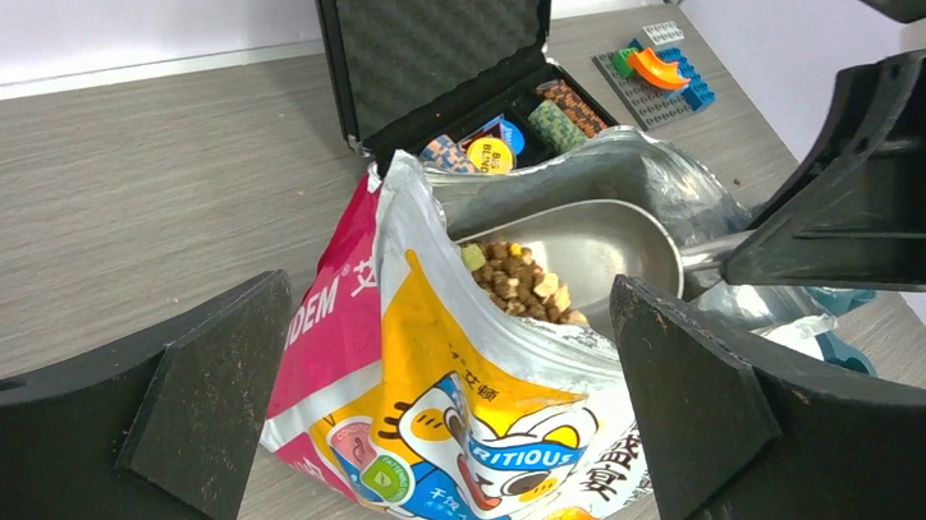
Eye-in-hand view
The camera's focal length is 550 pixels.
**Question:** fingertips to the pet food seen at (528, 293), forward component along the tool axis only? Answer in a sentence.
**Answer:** The axial distance from the jaws to the pet food seen at (528, 293) is 0.070 m.

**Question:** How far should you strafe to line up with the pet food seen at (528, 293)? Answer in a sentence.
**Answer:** The arm's lateral step to align the jaws with the pet food seen at (528, 293) is 0.039 m right.

